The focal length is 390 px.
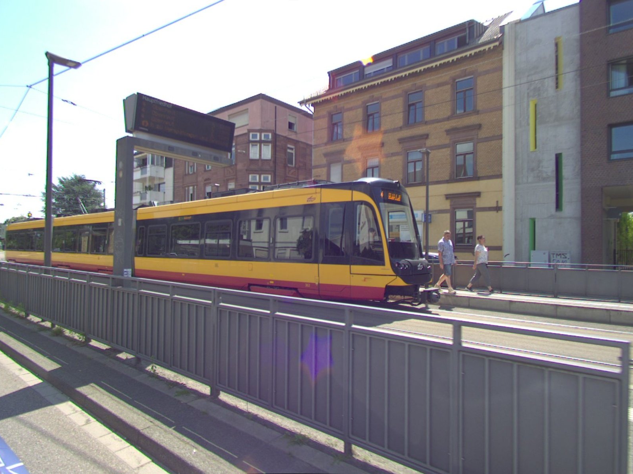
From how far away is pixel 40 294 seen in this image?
642cm

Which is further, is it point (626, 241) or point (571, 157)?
point (626, 241)

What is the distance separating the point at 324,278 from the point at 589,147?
16.3 m

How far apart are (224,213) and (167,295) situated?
3349mm

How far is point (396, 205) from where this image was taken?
10809mm

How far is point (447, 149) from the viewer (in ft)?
77.5

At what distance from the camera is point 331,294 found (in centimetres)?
1022

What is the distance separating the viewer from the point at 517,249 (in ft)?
69.9

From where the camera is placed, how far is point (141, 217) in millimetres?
16780

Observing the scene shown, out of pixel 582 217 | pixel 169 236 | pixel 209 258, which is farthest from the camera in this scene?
pixel 582 217

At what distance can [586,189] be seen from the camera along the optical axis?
19.3m

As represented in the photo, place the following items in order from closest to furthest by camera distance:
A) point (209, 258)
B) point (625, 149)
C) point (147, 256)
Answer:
point (209, 258) → point (147, 256) → point (625, 149)

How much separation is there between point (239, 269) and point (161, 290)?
388 centimetres

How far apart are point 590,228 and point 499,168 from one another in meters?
5.11

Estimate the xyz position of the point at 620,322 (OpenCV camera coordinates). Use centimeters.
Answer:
(656, 180, 890)

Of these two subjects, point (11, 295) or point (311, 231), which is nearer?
point (11, 295)

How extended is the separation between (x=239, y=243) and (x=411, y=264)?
18.3 ft

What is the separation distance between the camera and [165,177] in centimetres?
4346

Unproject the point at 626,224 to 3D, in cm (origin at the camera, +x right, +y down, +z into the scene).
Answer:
(2479, -101, 3301)

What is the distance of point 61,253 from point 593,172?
93.7ft

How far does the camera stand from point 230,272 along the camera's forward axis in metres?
12.7

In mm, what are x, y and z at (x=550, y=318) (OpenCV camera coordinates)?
(5444, 1859, 9522)

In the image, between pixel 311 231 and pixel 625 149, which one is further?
pixel 625 149
